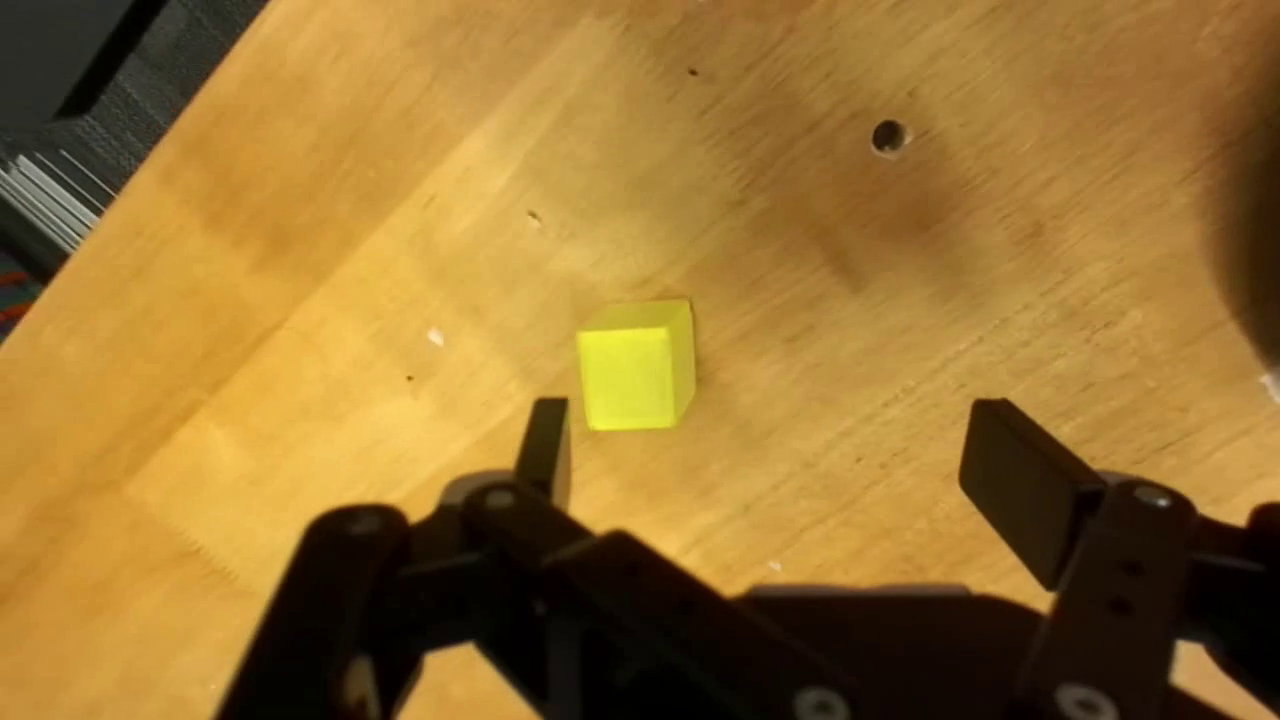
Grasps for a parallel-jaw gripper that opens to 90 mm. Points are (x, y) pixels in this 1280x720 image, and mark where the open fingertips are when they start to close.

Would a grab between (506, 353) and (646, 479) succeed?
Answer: No

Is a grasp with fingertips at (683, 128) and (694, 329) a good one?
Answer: No

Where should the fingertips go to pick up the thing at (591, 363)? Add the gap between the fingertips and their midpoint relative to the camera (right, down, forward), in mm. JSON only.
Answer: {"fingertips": [[560, 354], [727, 351]], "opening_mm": 55, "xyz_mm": [0, -4, 242]}

